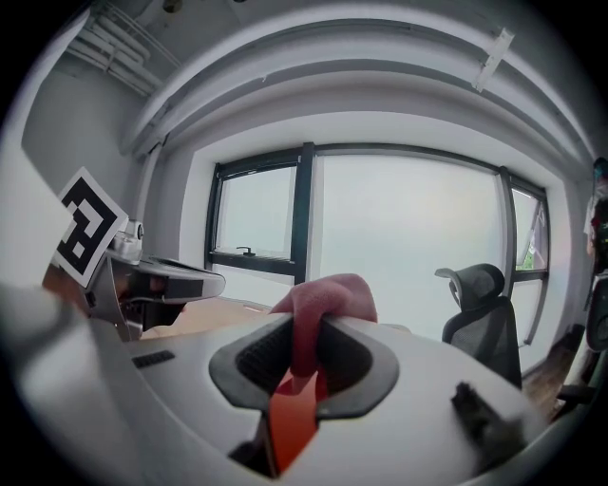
* **measured depth of pixel x=378, y=237 (cm):** 89
* **estimated depth of pixel x=230, y=215 (cm):** 124
* **camera distance pixel x=207, y=208 minus pixel x=318, y=306 (cm):** 108
* **camera-to-pixel x=209, y=237 distance (cm):** 119
